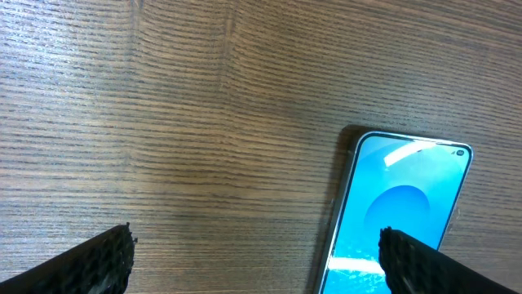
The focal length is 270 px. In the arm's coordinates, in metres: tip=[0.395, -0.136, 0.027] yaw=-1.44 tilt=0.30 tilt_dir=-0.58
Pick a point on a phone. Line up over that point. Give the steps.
Phone: pixel (406, 170)
Spot straight below the gripper: (245, 198)
Error right in the image ≈ 0.084 m
Error up in the image ≈ 0.012 m
Image right, in the arm's axes = (cos(yaw), sin(yaw)) = (cos(-1.44), sin(-1.44)) = (0.130, -0.991)
Image up, in the arm's axes = (-sin(yaw), cos(yaw)) = (0.991, 0.130)
Move = error right × image right + error up × image up = 0.084 × (0.130, -0.991) + 0.012 × (0.991, 0.130) = (0.023, -0.082) m
New position = tip + move = (0.395, -0.136) + (0.023, -0.082) = (0.418, -0.218) m
Distance to move = √(0.023² + (-0.082)²) = 0.085 m
Lined up before moving (within 0.02 m)? 0.085 ≥ 0.02, so no
